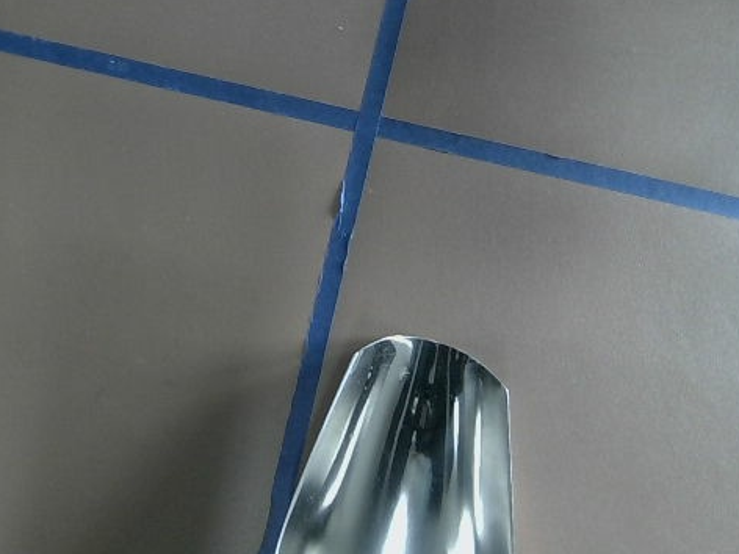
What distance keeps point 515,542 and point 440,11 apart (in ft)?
0.827

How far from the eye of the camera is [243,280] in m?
0.336

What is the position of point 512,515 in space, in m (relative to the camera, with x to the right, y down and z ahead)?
(0.066, 0.111, 0.339)

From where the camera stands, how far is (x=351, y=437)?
1.049ft

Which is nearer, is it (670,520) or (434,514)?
(434,514)

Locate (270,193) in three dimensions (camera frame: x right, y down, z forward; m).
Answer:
(-0.047, -0.039, 0.338)

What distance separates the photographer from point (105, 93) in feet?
1.097

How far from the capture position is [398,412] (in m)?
0.323

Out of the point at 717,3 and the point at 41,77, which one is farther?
the point at 717,3

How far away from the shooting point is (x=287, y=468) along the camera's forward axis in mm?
335

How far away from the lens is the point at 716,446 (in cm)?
34.8

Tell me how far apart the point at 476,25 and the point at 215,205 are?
0.151 metres

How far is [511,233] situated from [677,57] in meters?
0.117

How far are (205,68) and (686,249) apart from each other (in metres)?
0.243

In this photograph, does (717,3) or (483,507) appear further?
(717,3)

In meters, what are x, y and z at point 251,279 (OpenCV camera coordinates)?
(-0.055, 0.001, 0.336)

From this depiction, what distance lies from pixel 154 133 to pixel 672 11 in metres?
0.253

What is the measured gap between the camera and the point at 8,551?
0.326 m

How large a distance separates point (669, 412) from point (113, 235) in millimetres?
273

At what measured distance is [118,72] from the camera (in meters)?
0.335

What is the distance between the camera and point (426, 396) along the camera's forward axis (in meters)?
0.327
